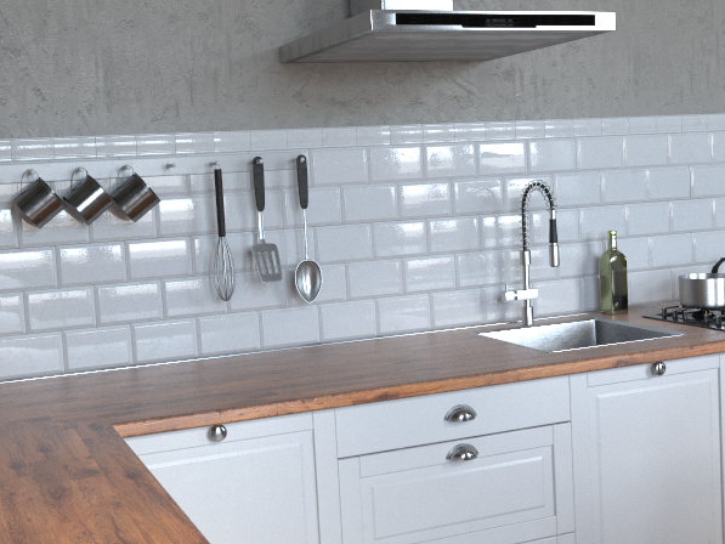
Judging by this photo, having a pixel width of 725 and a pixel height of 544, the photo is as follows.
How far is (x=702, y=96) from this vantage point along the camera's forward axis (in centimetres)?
386

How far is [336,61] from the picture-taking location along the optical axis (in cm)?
326

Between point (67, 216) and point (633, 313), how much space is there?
1.85 metres

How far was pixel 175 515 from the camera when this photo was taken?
66.8 inches

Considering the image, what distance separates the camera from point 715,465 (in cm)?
306

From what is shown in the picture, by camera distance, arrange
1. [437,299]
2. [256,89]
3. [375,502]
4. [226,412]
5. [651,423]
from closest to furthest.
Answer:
[226,412] → [375,502] → [651,423] → [256,89] → [437,299]

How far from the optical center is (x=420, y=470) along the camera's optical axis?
2701mm

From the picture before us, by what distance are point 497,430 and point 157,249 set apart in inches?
43.6

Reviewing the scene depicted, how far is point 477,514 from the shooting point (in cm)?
277

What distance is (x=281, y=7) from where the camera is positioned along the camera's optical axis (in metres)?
3.25

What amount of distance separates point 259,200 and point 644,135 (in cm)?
143

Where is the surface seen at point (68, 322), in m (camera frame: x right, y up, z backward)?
(-0.82, -0.14, -3.03)

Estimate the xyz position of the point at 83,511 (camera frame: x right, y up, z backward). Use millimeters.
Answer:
(-450, -386, -1743)

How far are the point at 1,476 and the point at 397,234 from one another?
1.68 meters

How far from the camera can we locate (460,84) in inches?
138

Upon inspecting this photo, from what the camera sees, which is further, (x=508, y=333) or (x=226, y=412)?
(x=508, y=333)

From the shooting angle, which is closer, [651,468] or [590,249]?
[651,468]

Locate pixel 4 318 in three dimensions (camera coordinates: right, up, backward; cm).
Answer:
(-98, -13, -296)

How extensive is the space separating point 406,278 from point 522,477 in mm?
842

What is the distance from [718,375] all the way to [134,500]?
1.87m

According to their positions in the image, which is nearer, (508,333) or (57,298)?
(57,298)

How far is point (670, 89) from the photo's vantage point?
3.81 metres

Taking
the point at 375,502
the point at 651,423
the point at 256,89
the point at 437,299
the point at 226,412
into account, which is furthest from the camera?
the point at 437,299
